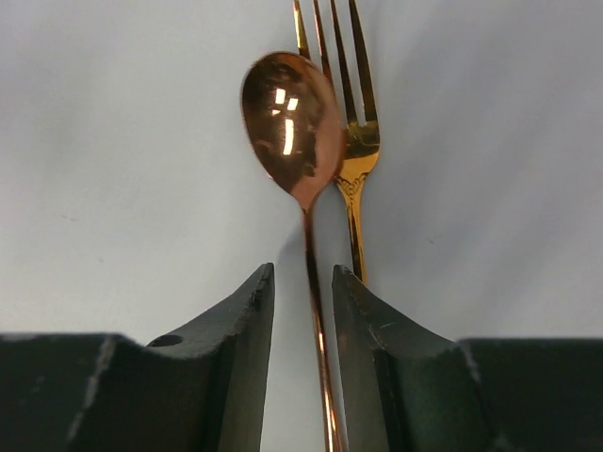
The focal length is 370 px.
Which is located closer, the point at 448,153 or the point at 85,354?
the point at 85,354

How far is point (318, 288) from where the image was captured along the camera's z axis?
0.159m

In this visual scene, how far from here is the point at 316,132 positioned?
0.138m

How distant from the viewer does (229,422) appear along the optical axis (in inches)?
2.64

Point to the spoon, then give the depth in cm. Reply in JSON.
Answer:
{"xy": [290, 118], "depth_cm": 13.6}

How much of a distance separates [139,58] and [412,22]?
0.391 feet

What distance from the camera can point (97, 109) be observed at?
0.173m

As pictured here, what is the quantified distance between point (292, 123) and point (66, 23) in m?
0.127

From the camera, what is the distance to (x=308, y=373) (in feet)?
0.537

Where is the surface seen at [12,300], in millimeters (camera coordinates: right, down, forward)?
(-157, 39, 195)

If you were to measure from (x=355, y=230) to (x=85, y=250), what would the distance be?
0.440ft

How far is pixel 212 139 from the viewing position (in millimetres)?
162

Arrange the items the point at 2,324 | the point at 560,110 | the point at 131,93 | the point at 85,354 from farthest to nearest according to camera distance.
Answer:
the point at 2,324 > the point at 131,93 > the point at 560,110 > the point at 85,354

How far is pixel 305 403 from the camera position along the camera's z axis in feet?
0.543

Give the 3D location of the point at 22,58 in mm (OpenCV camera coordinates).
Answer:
(-139, -83, 178)

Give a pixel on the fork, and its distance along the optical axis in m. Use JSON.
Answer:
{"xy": [356, 151], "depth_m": 0.147}

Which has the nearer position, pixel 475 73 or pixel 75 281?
pixel 475 73

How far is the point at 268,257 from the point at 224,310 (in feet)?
0.226

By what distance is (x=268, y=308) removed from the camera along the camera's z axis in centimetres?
11.6
